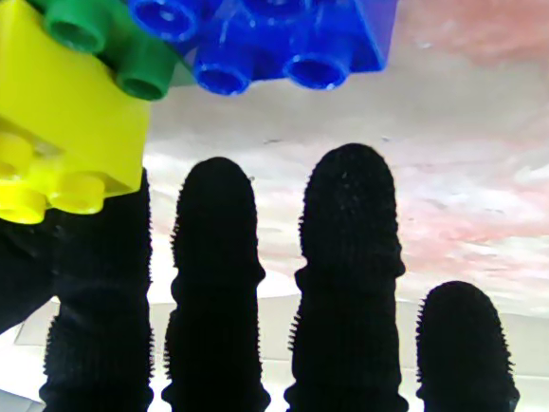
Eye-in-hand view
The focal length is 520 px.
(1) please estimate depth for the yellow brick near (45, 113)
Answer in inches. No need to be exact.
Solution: 3 inches
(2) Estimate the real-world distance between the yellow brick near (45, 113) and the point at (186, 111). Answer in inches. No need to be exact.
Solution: 3 inches
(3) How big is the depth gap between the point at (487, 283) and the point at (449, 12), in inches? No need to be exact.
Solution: 9 inches
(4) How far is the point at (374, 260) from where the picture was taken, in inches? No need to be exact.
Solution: 5 inches
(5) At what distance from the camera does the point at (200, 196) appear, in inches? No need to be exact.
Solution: 5 inches
